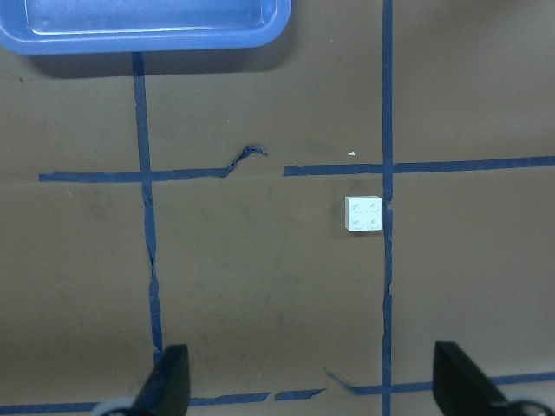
Query: the camera and the surface at (388, 248) less than 7 in apart? Reply YES or NO.
Result: NO
Query: What is the distance between the camera and the surface at (413, 266) in inches? Use a full sentence.
Result: From the lens, the surface at (413, 266) is about 16.4 in away.
Query: I want to know how far the surface at (272, 40) is from the camera. Answer in inches. Use a full sentence.
Result: In this image, the depth of the surface at (272, 40) is roughly 15.1 in.
Query: I want to know how far the surface at (72, 152) is from the surface at (473, 83). Answer in inches. Use a full sentence.
Result: Taking depth into account, the surface at (72, 152) and the surface at (473, 83) are 15.7 in apart.
